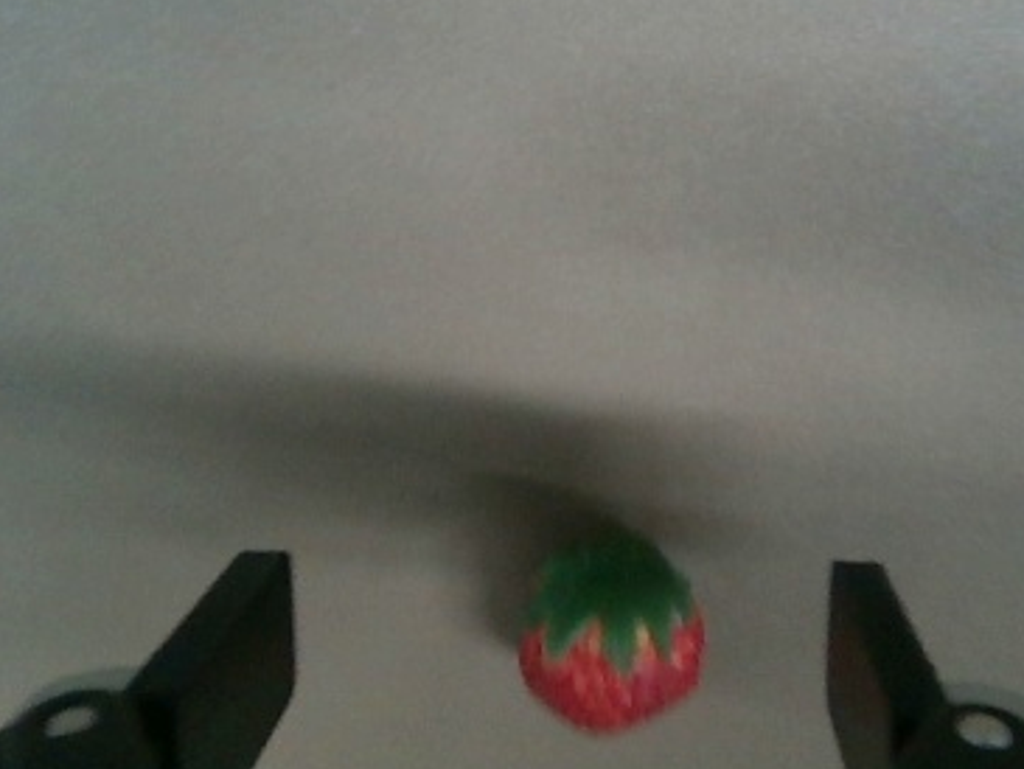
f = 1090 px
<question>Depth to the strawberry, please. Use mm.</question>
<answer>171 mm</answer>
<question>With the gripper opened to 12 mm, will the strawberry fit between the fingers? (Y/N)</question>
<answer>N</answer>
